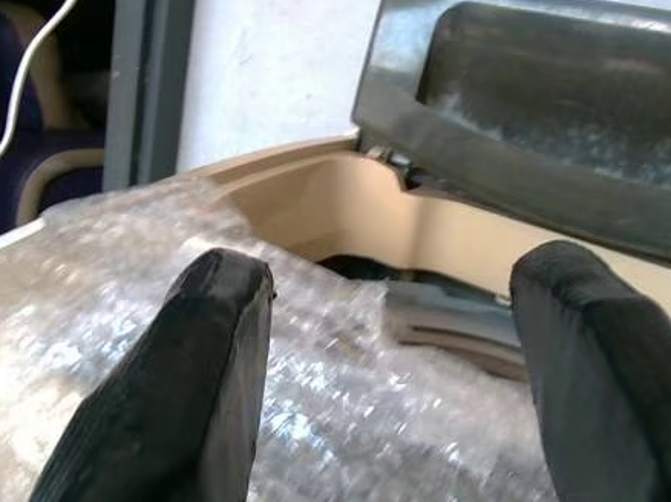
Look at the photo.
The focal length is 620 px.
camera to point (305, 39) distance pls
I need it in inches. 26.9 inches
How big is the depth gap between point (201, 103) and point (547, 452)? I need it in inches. 26.4 inches
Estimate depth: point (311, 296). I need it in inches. 9.2 inches
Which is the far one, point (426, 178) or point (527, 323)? point (426, 178)
